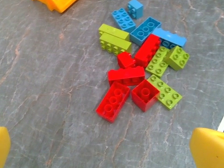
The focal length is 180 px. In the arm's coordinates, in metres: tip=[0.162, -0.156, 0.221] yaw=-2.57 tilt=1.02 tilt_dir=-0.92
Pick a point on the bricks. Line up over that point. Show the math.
Bricks: pixel (148, 49)
Where the gripper would land: (120, 166)
Error right in the image ≈ 0.066 m
Error up in the image ≈ 0.189 m
Image right, in the arm's axes = (cos(yaw), sin(yaw)) = (cos(-2.57), sin(-2.57)) = (-0.841, -0.541)
Image up, in the arm's axes = (-sin(yaw), cos(yaw)) = (0.541, -0.841)
Move = error right · image right + error up · image up = 0.066 · (-0.841, -0.541) + 0.189 · (0.541, -0.841) = (0.047, -0.195) m
Target = tip + move = (0.162, -0.156) + (0.047, -0.195) = (0.209, -0.351) m
Length of the move = √(0.047² + (-0.195)²) = 0.201 m
Lined up before moving (within 0.02 m)? 0.201 ≥ 0.02, so no
